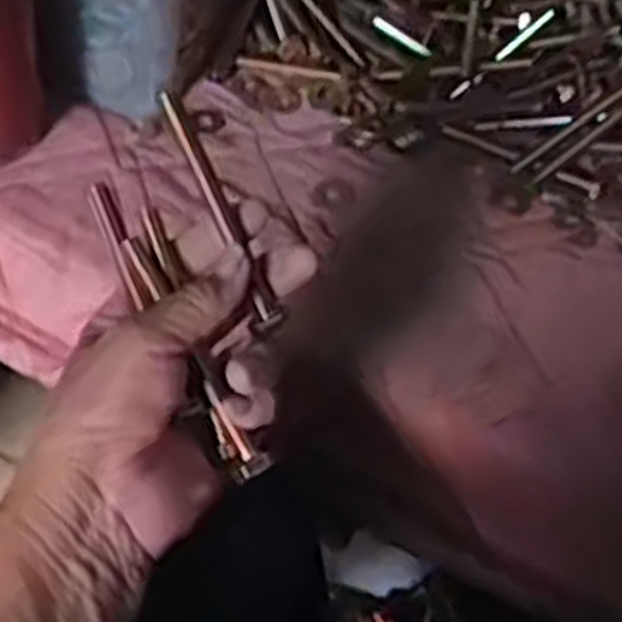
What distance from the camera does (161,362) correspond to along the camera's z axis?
0.394 meters

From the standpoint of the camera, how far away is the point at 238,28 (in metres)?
0.708

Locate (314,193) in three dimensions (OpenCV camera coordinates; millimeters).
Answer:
(2, -69, 645)

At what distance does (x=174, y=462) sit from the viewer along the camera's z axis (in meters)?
0.404

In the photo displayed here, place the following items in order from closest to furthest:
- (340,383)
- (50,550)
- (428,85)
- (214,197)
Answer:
(50,550)
(214,197)
(340,383)
(428,85)

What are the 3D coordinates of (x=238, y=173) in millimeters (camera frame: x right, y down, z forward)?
(-43, -81, 642)

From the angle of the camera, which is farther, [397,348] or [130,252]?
[397,348]

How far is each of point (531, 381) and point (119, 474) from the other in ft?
0.883

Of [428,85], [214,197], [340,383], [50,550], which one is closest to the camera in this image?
[50,550]

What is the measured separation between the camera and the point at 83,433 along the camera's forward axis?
385 millimetres

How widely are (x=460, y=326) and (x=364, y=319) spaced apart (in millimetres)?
58

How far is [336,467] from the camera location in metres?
0.609

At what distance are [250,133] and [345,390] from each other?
19.4cm

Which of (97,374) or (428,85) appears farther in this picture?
(428,85)

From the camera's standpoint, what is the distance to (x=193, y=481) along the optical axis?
40.8 cm

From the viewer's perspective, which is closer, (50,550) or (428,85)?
(50,550)

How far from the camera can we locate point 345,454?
597 millimetres

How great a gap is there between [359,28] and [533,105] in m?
0.122

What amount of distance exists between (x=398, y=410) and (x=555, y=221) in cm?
16.7

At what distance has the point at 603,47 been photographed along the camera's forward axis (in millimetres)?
667

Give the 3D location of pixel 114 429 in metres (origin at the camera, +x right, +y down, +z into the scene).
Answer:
(-0.069, 0.042, 0.385)

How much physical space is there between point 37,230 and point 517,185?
285 mm

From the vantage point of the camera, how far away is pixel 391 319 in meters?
0.587
